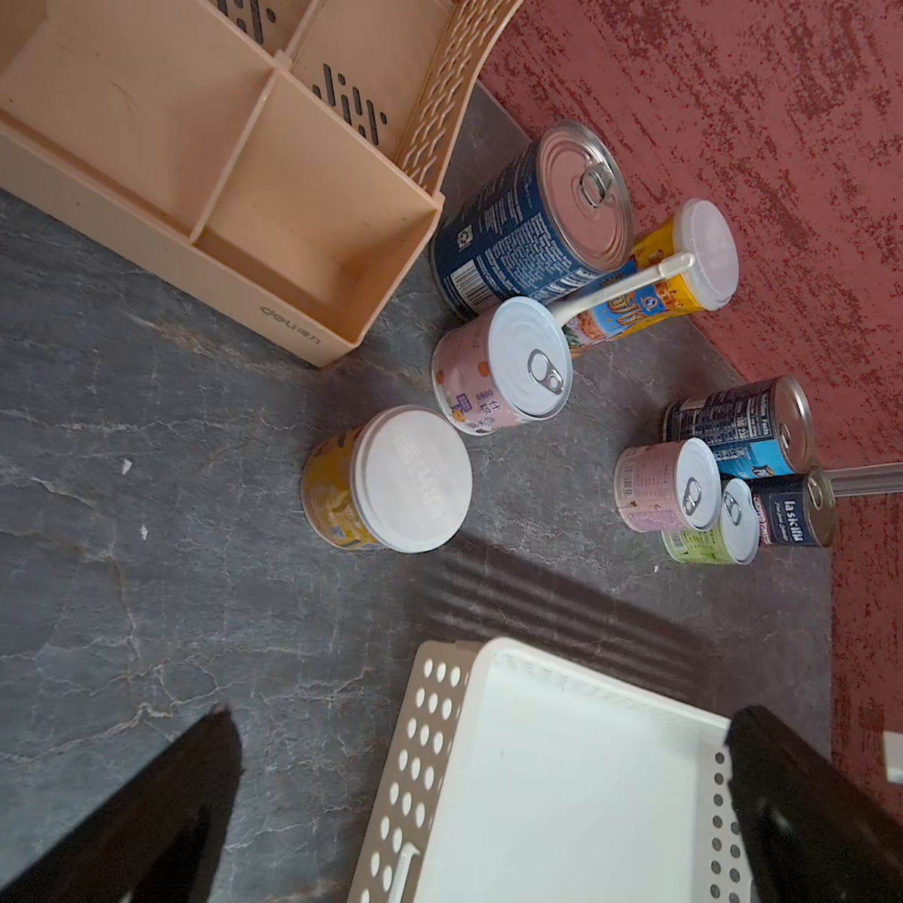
How far must the arm move sideways so the gripper is aligned with the short yellow-orange can @ 388,477 (m)? left: 0.043
Camera distance of the short yellow-orange can @ 388,477 (m)? Digits only. 0.234
